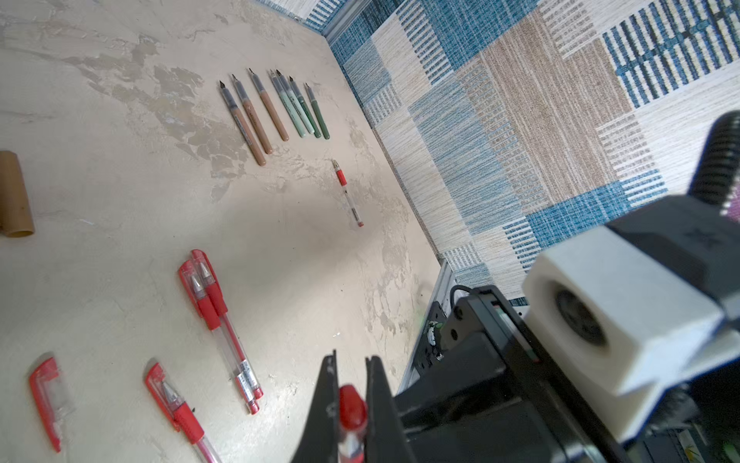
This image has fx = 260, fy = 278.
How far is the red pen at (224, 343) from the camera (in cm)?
23.6
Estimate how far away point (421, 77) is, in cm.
70.8
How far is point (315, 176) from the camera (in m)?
0.464
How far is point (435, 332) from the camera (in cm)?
54.2
